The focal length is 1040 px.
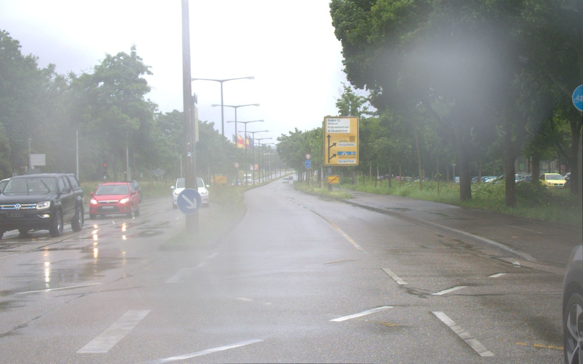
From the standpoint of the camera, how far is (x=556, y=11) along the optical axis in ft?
92.8

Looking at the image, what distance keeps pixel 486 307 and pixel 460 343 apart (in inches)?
114

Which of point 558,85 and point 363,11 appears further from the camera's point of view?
point 363,11

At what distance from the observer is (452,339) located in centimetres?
963

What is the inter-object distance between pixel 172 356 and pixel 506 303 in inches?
213

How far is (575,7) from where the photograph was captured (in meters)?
28.1

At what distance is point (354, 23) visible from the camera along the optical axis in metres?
48.7

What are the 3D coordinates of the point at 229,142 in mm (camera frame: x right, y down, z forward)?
(-1367, -813, 23469)

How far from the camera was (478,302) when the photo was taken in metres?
12.7

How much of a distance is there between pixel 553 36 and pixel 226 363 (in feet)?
77.1

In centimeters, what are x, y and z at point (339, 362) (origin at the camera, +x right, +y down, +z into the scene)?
(40, 148, 838)

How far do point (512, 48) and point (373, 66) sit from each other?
55.4 ft

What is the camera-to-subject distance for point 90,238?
23.4 metres

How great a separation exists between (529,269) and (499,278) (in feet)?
9.02

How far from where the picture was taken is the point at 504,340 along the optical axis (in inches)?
382

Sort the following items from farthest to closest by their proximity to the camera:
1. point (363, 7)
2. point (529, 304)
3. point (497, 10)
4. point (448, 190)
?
point (448, 190) > point (363, 7) > point (497, 10) > point (529, 304)

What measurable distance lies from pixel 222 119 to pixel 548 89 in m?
14.8

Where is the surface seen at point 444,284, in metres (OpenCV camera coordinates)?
(2.22, 1.52, 14.95)

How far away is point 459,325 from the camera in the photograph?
1066cm

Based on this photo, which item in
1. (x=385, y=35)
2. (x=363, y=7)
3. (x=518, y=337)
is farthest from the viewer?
(x=363, y=7)

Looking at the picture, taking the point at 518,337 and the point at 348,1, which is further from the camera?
the point at 348,1

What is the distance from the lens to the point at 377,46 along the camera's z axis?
47.0 metres

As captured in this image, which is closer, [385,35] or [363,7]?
[385,35]
